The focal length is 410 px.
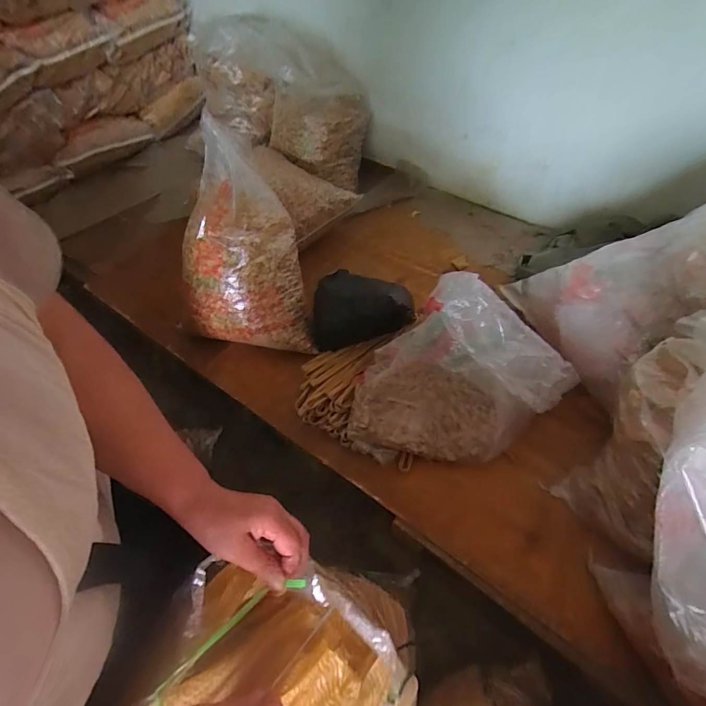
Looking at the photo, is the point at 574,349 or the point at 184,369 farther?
the point at 184,369

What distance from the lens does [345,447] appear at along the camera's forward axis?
1.094m

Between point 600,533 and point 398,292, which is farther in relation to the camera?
point 398,292

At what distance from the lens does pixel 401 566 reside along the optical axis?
3.604 feet

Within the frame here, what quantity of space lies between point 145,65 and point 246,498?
2.423 meters

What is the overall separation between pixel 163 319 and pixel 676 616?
57.60 inches

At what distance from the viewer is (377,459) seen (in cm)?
105.5

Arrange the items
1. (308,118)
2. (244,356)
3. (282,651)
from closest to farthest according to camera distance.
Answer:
(282,651) < (244,356) < (308,118)

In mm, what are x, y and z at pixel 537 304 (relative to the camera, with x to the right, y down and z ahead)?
(538, -142, 1198)

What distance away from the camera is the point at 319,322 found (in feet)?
4.157

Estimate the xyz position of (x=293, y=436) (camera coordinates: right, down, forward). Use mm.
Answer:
(-160, 225, 1111)

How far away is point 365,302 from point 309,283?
0.570 metres

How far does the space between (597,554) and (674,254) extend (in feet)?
2.215

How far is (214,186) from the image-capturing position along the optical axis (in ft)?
4.145

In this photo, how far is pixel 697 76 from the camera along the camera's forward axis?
1162 mm

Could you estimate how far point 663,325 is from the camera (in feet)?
3.034

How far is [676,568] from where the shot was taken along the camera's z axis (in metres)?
0.593

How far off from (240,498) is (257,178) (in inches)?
42.09

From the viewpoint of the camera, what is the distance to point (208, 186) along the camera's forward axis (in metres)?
1.272

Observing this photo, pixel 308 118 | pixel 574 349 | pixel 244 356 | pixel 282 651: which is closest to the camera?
pixel 282 651

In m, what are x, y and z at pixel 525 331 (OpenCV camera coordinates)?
(0.427, -0.052, 1.014)

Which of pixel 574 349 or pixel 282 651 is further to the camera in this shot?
pixel 574 349

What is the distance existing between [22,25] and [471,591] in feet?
7.910
